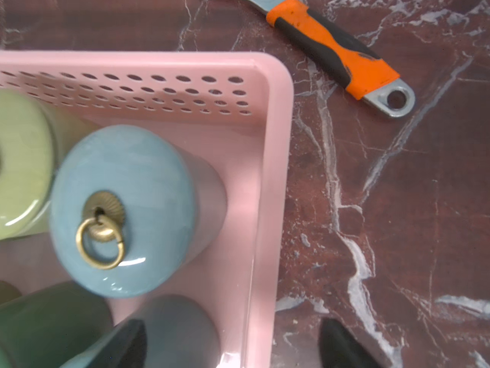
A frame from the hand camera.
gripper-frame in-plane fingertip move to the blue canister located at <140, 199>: Left by 4.2 centimetres / up by 3.0 centimetres.
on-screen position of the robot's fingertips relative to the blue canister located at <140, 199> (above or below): Below.
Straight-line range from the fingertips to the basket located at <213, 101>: 12.6 centimetres.
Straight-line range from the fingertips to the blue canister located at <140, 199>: 6.5 centimetres.
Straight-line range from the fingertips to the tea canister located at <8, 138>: 14.0 centimetres.
